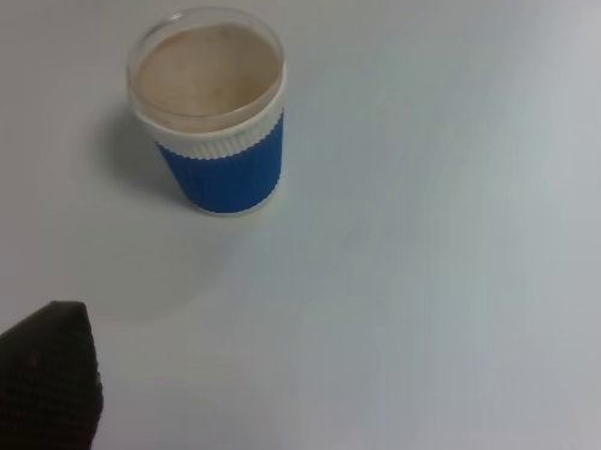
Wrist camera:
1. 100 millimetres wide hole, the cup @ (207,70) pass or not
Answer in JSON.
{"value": true}
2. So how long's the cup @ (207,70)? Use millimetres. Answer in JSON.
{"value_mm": 106}
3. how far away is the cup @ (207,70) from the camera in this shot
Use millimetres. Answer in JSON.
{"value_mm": 362}
